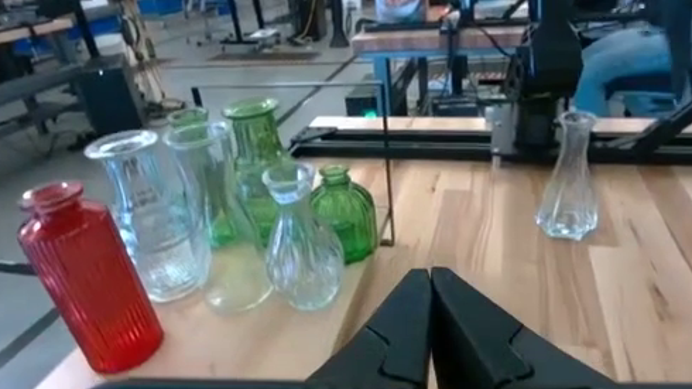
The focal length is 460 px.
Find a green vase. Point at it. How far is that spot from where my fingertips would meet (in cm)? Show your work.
Where the fingertips would meet: pixel (433, 291), depth ≈ 11.0 cm
Green vase: pixel (342, 200), depth ≈ 40.7 cm
Forward = object depth - fingertip depth = 40.7 - 11.0 = 29.7 cm
Right of the fingertips ≈ -5.4 cm
Down from the fingertips ≈ -2.9 cm
Total distance = √(forward² + right² + down²) = √(29.7² + (-5.4)² + (-2.9)²) = 30.3 cm
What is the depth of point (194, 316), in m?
0.365
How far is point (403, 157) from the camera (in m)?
0.716
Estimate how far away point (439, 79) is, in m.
2.850
